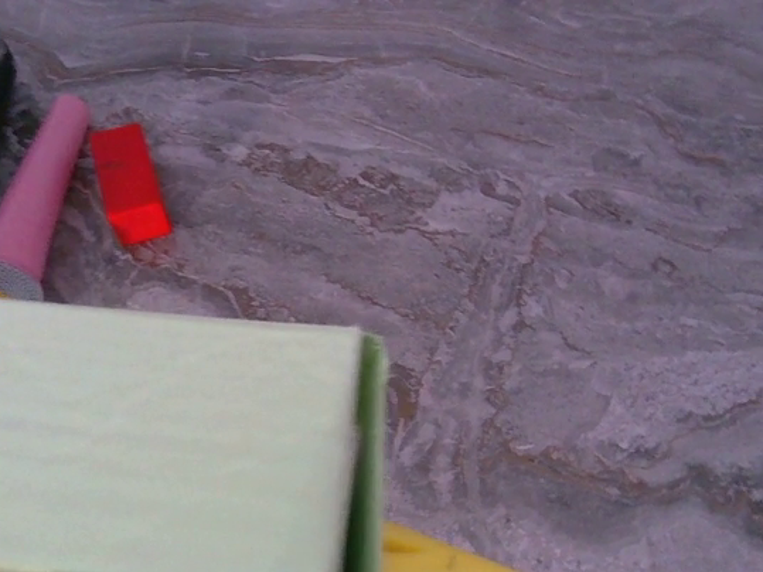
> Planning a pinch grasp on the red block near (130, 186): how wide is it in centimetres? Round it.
3 cm
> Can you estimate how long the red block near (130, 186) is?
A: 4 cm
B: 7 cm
B: 7 cm
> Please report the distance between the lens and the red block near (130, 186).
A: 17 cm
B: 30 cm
B: 30 cm
